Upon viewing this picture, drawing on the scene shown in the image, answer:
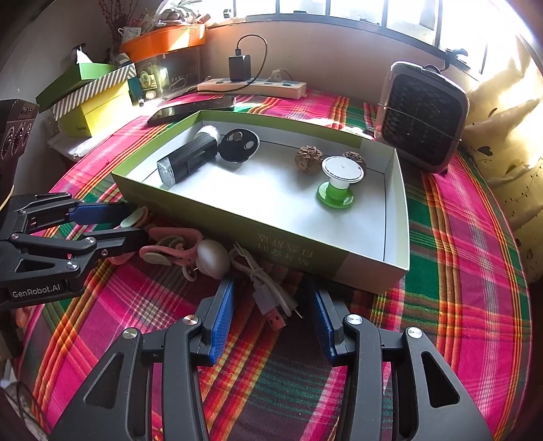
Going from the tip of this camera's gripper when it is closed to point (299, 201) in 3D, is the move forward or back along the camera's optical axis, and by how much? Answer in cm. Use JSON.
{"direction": "forward", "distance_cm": 4.3}

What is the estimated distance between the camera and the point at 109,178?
0.676 ft

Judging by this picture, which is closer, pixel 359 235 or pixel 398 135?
pixel 359 235

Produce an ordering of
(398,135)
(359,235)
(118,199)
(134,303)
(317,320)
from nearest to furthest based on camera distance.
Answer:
(317,320) → (134,303) → (359,235) → (118,199) → (398,135)

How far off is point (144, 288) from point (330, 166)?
0.538 feet

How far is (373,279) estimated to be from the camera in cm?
10.6

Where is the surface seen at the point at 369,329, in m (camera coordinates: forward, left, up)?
(0.069, -0.040, -0.041)

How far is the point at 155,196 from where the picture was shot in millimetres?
136

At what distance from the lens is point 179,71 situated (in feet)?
1.476

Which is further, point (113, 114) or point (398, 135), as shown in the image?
point (113, 114)

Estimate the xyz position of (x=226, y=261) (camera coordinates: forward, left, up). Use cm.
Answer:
(12.2, 2.6, -2.0)

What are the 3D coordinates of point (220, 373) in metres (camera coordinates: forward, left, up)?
(0.093, 0.027, -0.081)

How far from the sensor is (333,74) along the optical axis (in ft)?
1.335

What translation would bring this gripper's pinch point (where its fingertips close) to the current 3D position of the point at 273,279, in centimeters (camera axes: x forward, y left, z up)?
(0.1, -0.1, 0.4)

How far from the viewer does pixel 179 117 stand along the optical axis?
29.7cm

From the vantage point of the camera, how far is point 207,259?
116mm

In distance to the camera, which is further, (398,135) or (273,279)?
(398,135)

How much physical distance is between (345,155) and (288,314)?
0.146 meters

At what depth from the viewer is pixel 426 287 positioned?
0.398ft

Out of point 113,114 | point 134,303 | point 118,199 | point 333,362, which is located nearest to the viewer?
point 333,362

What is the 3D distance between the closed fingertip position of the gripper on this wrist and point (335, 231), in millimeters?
63

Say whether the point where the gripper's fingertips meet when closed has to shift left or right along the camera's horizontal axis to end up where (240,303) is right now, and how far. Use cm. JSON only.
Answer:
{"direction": "left", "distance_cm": 1.9}

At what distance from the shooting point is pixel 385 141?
0.225m

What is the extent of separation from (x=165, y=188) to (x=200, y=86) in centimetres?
38.1

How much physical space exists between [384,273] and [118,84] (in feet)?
2.002

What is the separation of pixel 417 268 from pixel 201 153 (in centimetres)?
21.9

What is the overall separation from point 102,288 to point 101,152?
0.282m
